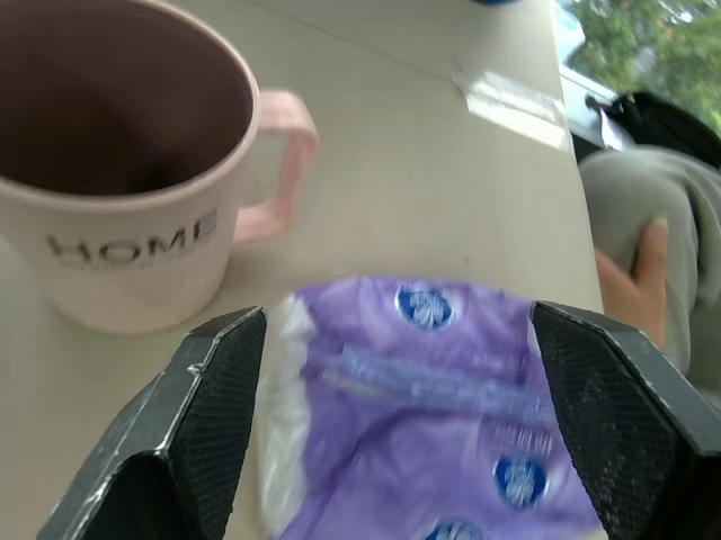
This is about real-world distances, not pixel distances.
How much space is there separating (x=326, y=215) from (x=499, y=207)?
124 mm

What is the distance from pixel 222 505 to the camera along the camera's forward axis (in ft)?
0.240

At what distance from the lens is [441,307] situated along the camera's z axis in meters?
0.191

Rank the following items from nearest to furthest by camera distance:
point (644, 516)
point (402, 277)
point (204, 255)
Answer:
point (644, 516)
point (204, 255)
point (402, 277)

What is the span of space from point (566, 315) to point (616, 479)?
0.099 ft

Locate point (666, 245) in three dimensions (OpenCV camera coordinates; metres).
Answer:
(0.301, -0.023, 0.424)

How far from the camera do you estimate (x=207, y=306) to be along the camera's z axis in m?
0.193

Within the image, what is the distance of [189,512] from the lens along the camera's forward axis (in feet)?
0.204

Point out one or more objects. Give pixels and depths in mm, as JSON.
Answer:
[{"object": "purple-and-white packet", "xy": [428, 394], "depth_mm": 169}]

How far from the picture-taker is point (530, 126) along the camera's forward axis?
0.352 metres

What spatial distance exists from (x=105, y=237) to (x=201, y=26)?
0.075m

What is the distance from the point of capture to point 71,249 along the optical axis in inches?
4.59

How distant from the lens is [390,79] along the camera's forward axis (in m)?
0.312

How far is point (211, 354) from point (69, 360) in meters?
0.134

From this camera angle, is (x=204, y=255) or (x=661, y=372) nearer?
(x=661, y=372)

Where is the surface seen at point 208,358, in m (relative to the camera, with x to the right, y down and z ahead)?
(-0.023, 0.014, 0.070)

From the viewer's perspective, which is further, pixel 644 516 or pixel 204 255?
pixel 204 255

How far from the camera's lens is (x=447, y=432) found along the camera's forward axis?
0.167 meters
